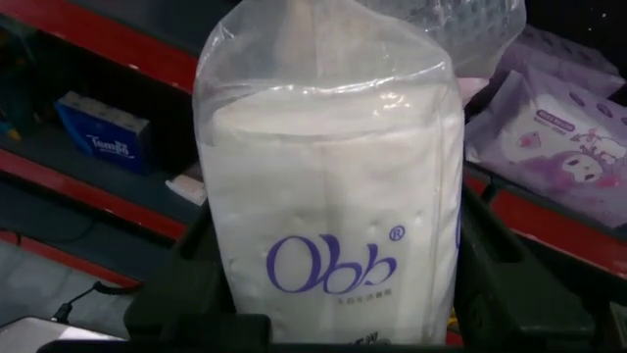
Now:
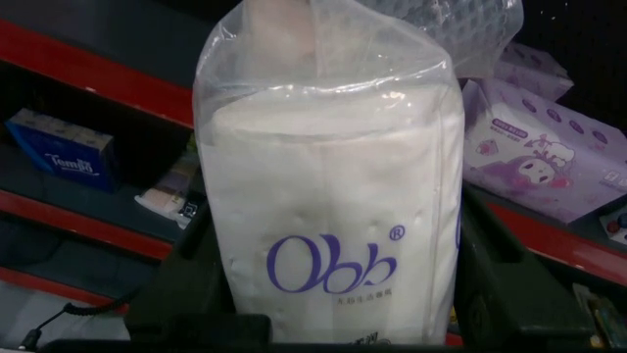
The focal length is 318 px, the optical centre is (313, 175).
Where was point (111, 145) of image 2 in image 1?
[147, 129]
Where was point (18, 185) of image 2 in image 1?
[60, 164]
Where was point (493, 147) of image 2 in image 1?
[535, 140]
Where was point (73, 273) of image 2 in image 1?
[104, 252]
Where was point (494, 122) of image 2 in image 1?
[538, 113]
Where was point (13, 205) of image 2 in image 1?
[55, 182]
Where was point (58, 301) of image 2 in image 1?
[90, 279]
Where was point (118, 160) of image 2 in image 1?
[152, 145]
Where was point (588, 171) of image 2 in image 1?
out of view
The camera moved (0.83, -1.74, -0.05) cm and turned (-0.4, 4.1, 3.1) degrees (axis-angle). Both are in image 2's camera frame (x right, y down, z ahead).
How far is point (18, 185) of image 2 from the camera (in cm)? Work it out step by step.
Match in image 1: (60, 164)
Lens distortion: small
With the camera's turn undone = (60, 164) rotated by (0.4, -4.1, -3.1) degrees = (20, 176)
Disparity in y = 176 - 185 = -9 px, too small to triangulate
Estimated depth: about 61.1 cm
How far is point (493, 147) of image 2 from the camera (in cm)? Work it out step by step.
Match in image 1: (535, 140)
Lens distortion: small
With the camera's turn undone = (535, 140) rotated by (0.4, -4.1, -3.1) degrees = (501, 129)
Disparity in y = 129 - 147 = -18 px
Pixels from centre = 129 - 175 = -46 px
Depth = (focal length * move down - pixels from centre * move ahead) / disparity = (318 * (-1.74) - (-46) * (-0.05)) / (-18) = (-553.32 - 2.3) / (-18) = -555.62 / (-18) = 30.9 cm
